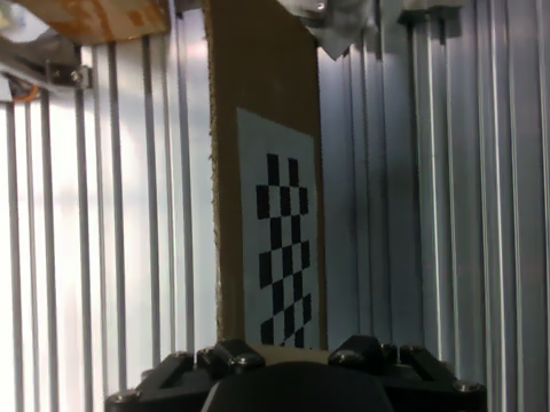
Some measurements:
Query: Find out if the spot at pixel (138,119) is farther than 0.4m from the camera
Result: Yes
